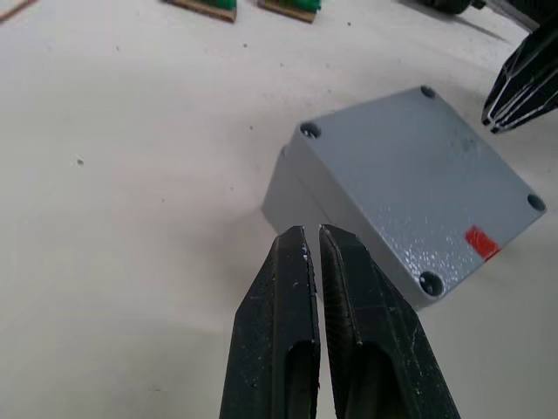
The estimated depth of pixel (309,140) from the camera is 12 cm.
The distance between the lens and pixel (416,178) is 12 cm.
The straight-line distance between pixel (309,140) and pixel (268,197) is 4 cm.
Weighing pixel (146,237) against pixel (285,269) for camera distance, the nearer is pixel (285,269).
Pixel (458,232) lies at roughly 11 cm from the camera.
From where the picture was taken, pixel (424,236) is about 11 cm away.
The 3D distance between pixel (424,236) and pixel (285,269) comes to 6 cm.
